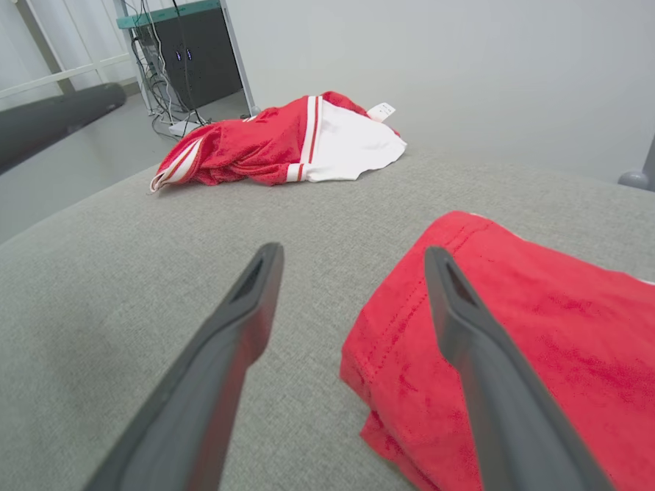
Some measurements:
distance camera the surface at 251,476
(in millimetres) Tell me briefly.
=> Roughly 169mm from the viewpoint.
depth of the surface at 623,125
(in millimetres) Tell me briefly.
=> 493mm.
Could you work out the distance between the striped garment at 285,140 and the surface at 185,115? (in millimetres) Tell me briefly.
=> 1895mm
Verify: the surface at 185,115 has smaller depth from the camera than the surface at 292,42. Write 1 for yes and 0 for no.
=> 0
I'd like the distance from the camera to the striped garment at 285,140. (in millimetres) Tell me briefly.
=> Depth: 388mm.
